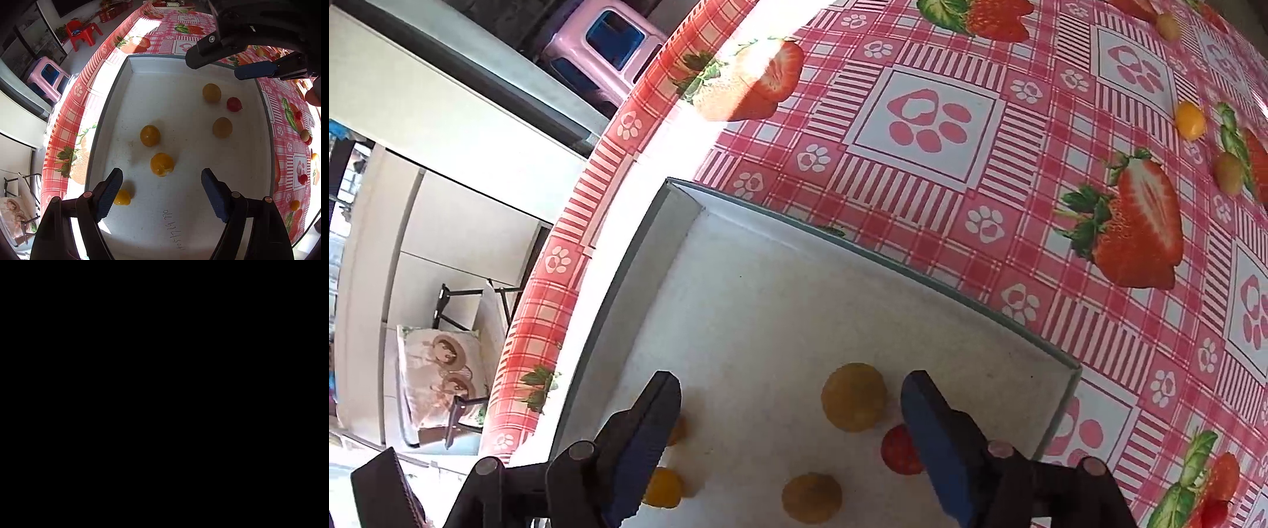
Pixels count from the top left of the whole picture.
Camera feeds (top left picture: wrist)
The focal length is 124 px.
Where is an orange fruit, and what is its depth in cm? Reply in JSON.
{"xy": [162, 164], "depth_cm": 11.7}
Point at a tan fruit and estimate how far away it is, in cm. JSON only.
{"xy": [212, 93], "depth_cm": 14.3}
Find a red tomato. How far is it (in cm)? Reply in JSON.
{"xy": [233, 104], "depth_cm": 14.3}
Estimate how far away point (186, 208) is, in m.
0.12
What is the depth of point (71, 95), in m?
0.12
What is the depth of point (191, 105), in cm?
16.1
